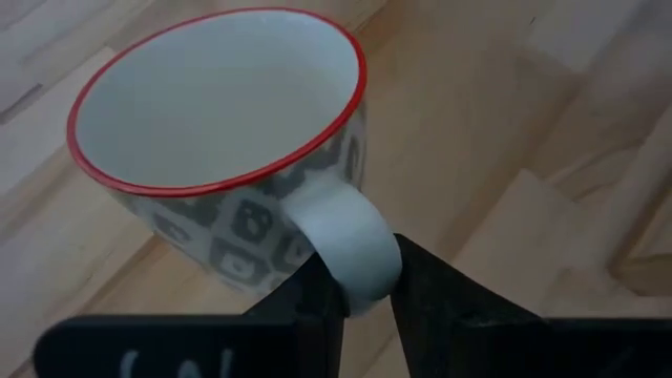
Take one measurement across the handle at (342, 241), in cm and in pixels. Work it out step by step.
Physical span ~ 1.8 cm
Endpoints: (320, 256), (382, 216)
Apparent span = sqrt((382 - 320)**2 + (256 - 216)**2) = 74 px
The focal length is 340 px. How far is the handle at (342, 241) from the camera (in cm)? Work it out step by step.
Distance from the camera = focal length * physical span / apparent span = 340 * 1.8 / 74 = 8.3 cm
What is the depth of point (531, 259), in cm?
18.4
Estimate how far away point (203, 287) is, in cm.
18.6
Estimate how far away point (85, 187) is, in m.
0.207
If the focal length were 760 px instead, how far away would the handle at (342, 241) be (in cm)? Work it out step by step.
Distance from the camera = focal length * physical span / apparent span = 760 * 1.8 / 74 = 18.5 cm
